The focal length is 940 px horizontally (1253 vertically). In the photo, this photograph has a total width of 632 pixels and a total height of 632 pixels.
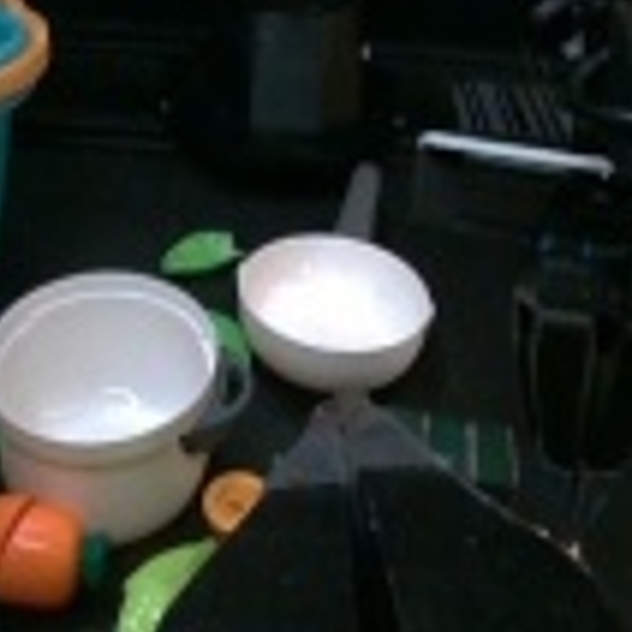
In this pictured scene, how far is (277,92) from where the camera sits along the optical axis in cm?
85.2

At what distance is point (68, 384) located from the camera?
61.3 centimetres

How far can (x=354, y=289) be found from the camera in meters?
0.717

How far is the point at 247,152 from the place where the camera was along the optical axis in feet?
2.784

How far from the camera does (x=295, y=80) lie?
0.849 metres

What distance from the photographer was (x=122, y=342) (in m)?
0.626
